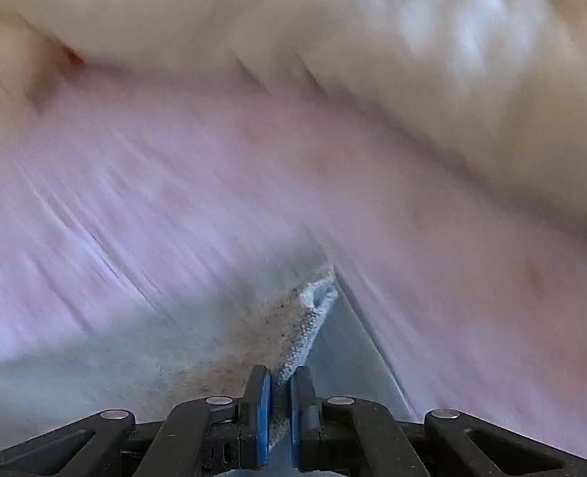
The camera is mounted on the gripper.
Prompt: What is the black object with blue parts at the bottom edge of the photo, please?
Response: A robot gripper

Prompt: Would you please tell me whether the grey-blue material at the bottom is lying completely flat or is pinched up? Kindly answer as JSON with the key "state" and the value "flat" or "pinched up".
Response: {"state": "pinched up"}

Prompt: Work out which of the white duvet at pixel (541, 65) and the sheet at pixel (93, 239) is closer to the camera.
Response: the white duvet

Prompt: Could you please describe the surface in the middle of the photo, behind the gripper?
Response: It is a soft, pinkish-purple fabric surface that looks like bedding.

